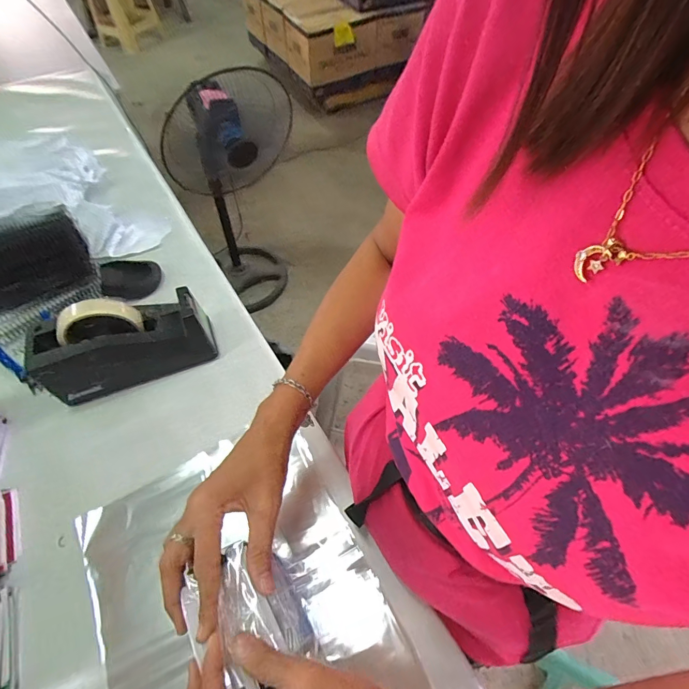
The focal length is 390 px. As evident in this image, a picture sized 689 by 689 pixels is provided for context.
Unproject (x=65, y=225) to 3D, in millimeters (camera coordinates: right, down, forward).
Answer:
(-460, -196, 645)

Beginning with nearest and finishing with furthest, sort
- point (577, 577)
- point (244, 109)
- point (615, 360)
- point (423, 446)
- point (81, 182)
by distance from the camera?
point (615, 360)
point (577, 577)
point (423, 446)
point (81, 182)
point (244, 109)

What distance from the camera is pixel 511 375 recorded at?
7.55 inches

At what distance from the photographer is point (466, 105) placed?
7.42 inches

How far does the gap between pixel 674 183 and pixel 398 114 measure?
7.01 inches

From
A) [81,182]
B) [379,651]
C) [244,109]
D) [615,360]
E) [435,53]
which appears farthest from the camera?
[244,109]

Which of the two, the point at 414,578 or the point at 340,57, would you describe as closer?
the point at 414,578

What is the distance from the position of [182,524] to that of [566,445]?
0.896ft

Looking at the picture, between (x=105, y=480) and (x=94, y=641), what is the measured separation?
154mm

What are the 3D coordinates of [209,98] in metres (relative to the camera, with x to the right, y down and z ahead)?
(-0.364, -0.665, 1.057)

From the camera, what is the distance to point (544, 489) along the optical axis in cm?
18.5

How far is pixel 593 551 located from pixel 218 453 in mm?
397

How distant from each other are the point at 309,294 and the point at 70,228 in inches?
41.55

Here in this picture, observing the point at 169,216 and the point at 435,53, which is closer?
the point at 435,53

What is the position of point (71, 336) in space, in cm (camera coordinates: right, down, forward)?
(-32.1, -0.9, 45.9)

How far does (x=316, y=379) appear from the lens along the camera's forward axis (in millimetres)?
365

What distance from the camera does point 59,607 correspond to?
39.0 cm

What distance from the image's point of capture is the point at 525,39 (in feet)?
0.549

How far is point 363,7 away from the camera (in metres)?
1.778

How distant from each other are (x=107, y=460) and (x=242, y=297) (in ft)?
3.728

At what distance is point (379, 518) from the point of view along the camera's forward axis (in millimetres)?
357

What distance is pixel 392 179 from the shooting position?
0.961ft
